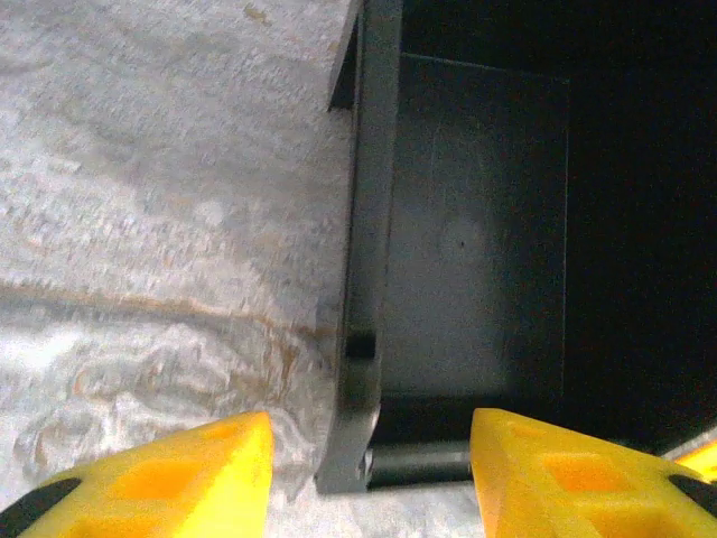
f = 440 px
Looking through the camera, the spot at pixel [95, 406] is about 160 mm away.
The camera is separated from the spot at pixel [194, 316] by 167 mm.
From where the picture was taken, the spot at pixel [671, 334] is about 150 mm away.
From the viewpoint, the spot at pixel [314, 464] is farther than the spot at pixel [401, 454] by approximately 31 mm.
